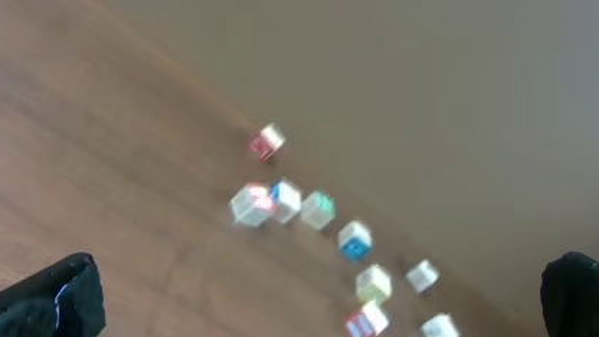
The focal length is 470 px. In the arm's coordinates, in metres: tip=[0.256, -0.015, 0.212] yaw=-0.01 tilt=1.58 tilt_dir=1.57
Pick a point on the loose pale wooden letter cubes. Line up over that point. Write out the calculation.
Loose pale wooden letter cubes: pixel (284, 202)
Spot straight below the gripper: below the image
Offset right in the image ≈ 0.125 m
Offset up in the image ≈ 0.344 m
Image right, in the arm's axes = (cos(yaw), sin(yaw)) = (cos(-0.01), sin(-0.01)) = (1.000, -0.010)
Image up, in the arm's axes = (-sin(yaw), cos(yaw)) = (0.010, 1.000)
Move = offset right × image right + offset up × image up = 0.125 × (1.000, -0.010) + 0.344 × (0.010, 1.000) = (0.128, 0.343) m
Goal = tip + move = (0.256, -0.015) + (0.128, 0.343) = (0.384, 0.328) m
Distance to move = √(0.128² + 0.343²) = 0.366 m
Lined up to begin with (within 0.02 m)? 0.366 ≥ 0.02, so no
